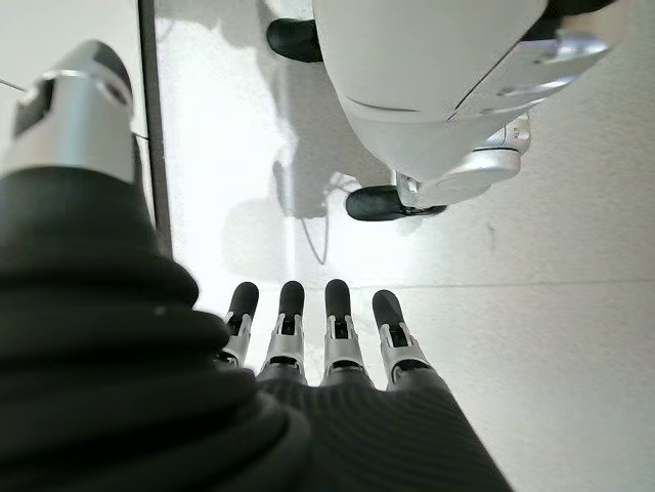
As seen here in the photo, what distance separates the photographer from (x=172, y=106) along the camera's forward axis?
2.028 feet

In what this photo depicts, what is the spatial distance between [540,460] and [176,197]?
0.838m

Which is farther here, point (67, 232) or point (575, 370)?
point (575, 370)

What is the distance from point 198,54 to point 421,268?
580mm

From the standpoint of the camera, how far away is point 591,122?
0.586 meters

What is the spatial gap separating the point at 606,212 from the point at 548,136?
171 millimetres

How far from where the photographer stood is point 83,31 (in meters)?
0.436

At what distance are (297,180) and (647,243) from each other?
63.9cm

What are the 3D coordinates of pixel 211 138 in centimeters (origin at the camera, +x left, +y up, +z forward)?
(17.9, 16.9, 61.7)

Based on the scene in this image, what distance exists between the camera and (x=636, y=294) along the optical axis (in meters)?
0.593

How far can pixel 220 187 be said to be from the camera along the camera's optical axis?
0.618 meters

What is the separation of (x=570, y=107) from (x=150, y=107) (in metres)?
0.762

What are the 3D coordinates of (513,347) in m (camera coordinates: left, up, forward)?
(-0.382, -0.221, 0.604)

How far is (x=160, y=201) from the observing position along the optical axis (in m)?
0.616

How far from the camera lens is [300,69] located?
609mm

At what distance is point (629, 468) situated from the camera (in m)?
0.604

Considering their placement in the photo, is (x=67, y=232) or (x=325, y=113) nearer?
(x=67, y=232)

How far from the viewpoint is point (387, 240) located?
61.0 centimetres

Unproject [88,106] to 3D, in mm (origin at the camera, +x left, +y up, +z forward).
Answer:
(41, 23, 62)

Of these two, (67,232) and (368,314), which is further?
(368,314)

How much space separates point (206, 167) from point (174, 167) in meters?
0.060
